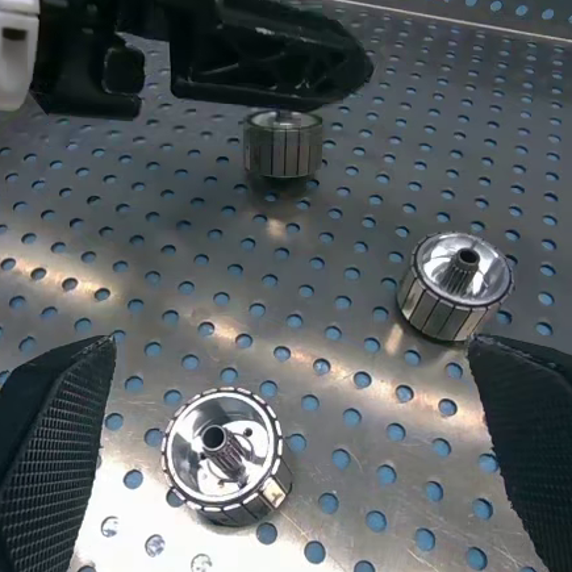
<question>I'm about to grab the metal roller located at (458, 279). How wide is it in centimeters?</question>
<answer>around 3.5 centimeters</answer>
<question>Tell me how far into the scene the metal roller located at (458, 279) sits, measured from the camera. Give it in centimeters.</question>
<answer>around 19.0 centimeters</answer>
